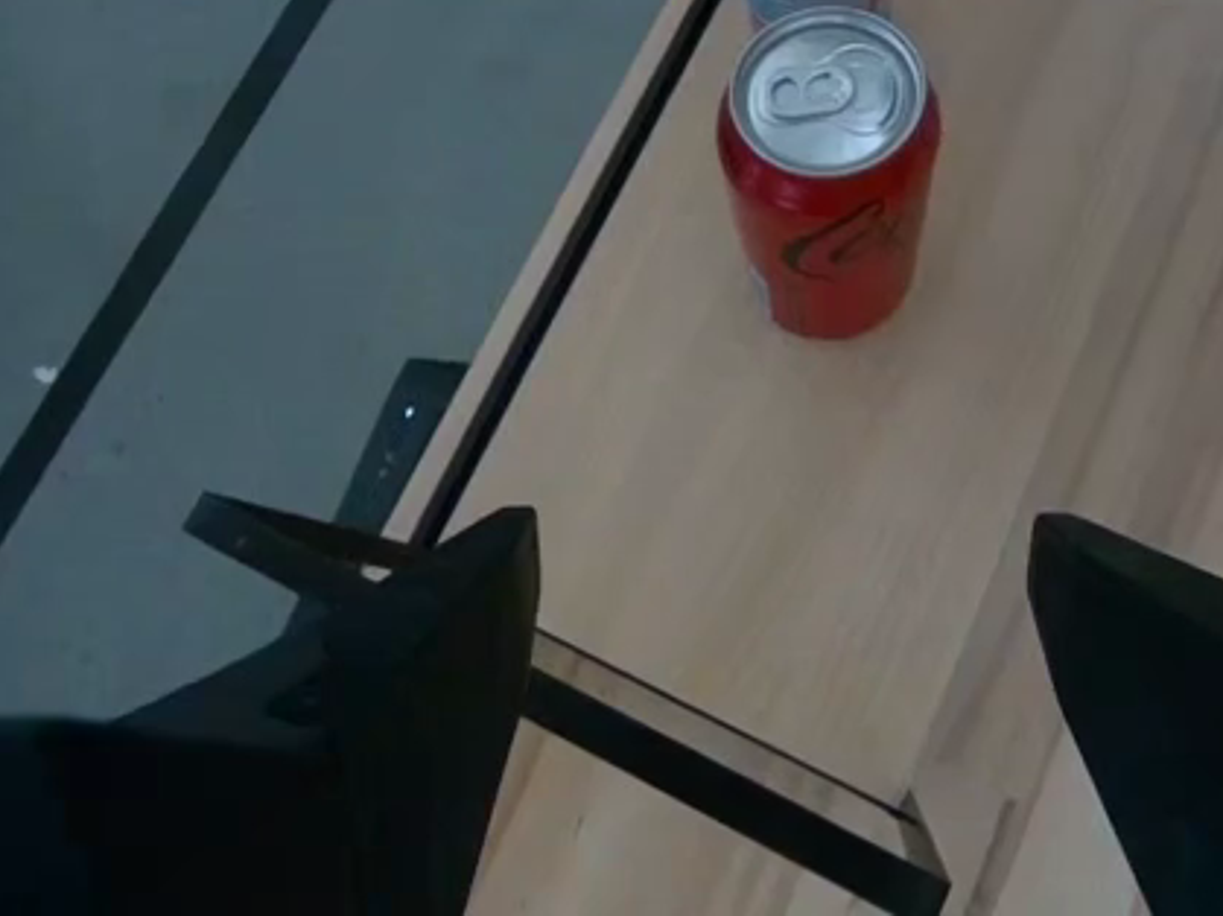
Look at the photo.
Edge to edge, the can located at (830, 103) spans 5.7cm.
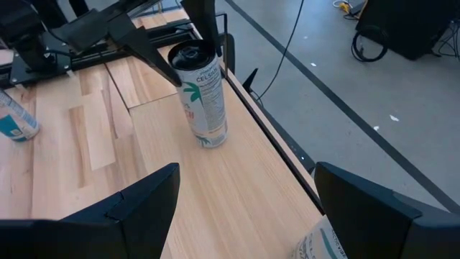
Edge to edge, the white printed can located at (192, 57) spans 5.3cm.
